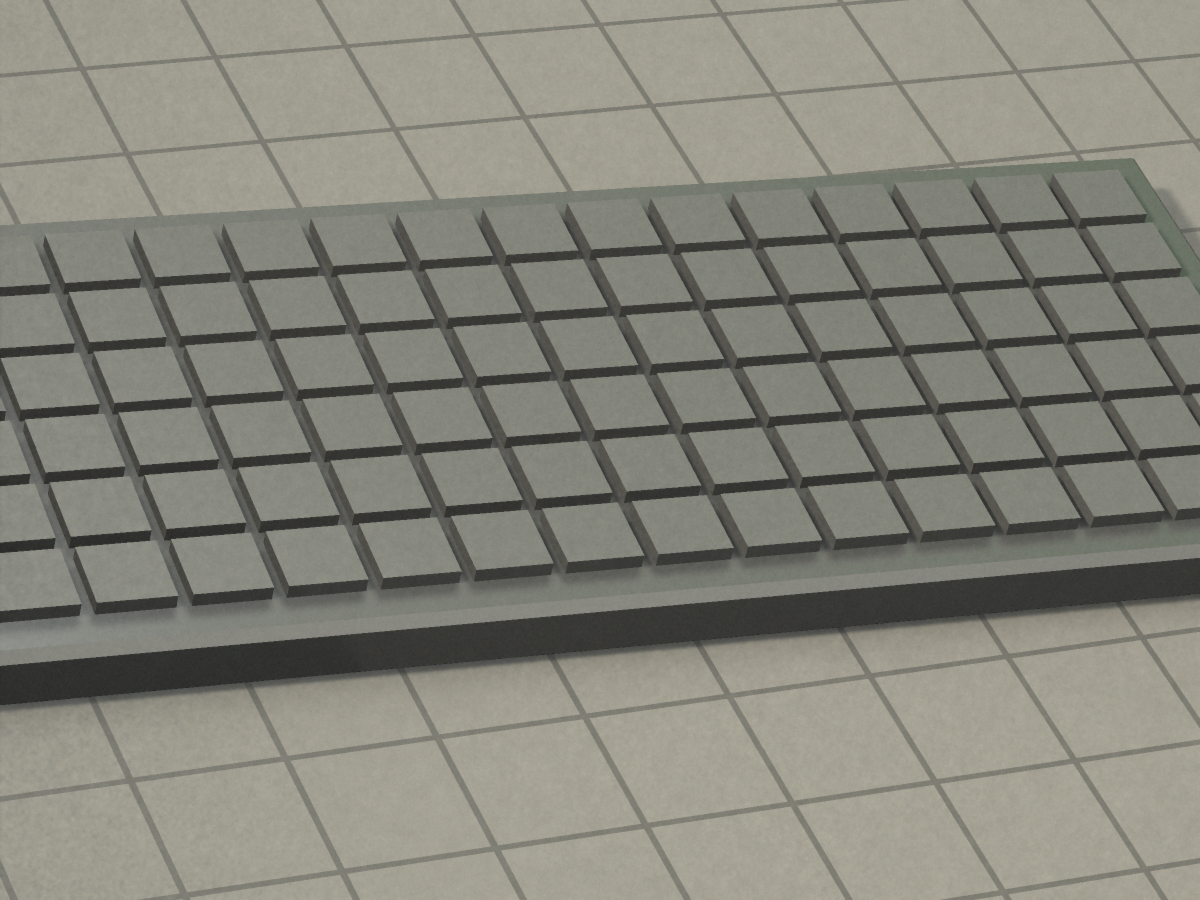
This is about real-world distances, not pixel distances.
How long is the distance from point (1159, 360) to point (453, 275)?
152 millimetres

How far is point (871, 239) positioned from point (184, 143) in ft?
0.487

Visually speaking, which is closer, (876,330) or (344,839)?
(344,839)

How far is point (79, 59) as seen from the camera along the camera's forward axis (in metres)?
1.182

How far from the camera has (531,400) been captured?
1.091 m

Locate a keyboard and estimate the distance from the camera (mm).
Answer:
[587, 421], 1092 mm

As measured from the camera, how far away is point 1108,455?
111.4 cm

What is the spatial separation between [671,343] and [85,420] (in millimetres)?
128

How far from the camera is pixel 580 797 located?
40.48 inches

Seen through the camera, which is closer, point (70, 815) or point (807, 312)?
point (70, 815)

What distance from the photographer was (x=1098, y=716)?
107.5cm

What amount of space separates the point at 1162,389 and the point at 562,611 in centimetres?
15.7

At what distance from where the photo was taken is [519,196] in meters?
1.149

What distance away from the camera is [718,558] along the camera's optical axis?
1.068 metres

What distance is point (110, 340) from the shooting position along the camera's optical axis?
108.1 cm

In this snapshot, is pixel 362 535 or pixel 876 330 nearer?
pixel 362 535

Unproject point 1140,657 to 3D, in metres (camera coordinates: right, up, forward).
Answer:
(0.108, -0.042, 1.091)

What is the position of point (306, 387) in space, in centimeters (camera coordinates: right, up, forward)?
(-5.8, 1.2, 108.1)
